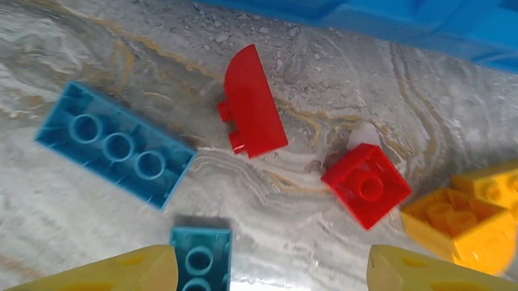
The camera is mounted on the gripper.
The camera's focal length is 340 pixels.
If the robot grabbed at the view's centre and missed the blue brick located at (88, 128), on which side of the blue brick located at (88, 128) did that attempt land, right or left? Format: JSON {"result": "right"}
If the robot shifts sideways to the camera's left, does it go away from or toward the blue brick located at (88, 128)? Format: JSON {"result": "toward"}
